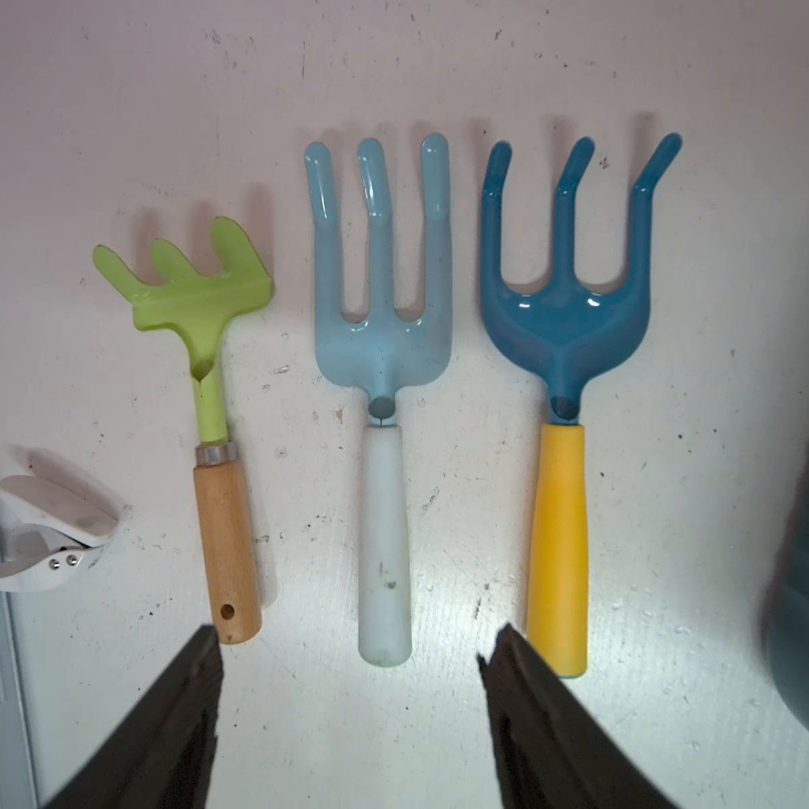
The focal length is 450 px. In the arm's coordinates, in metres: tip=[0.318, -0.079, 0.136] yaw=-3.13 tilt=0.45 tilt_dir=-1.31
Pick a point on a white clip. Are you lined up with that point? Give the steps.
White clip: at (74, 529)
Spot straight below the gripper: (380, 509)
Gap right in the picture ≈ -0.148 m
Gap up in the picture ≈ -0.013 m
Picture right, in the arm's axes = (cos(yaw), sin(yaw)) = (cos(-3.13), sin(-3.13)) = (-1.000, -0.012)
Picture up, in the arm's axes = (-sin(yaw), cos(yaw)) = (0.012, -1.000)
Move = gap right × picture right + gap up × picture up = -0.148 × (-1.000, -0.012) + (-0.013) × (0.012, -1.000) = (0.148, 0.015) m
Goal = tip + move = (0.318, -0.079) + (0.148, 0.015) = (0.466, -0.064) m
Distance to move = √(0.148² + 0.015²) = 0.149 m
Lined up (within 0.02 m)? 0.149 ≥ 0.02, so no
